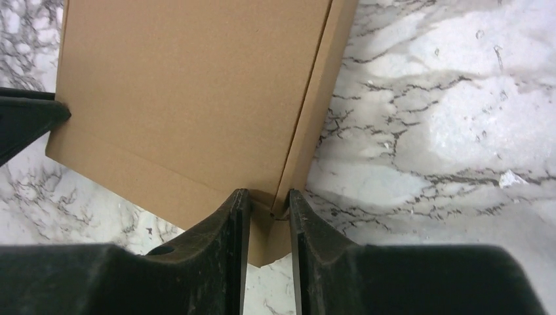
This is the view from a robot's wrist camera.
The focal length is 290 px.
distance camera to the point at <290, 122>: 0.138 meters
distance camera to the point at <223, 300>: 0.072 meters
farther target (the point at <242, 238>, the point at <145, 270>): The point at <242, 238>
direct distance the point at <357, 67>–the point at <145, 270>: 0.148 meters
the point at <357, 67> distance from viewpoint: 0.156 meters
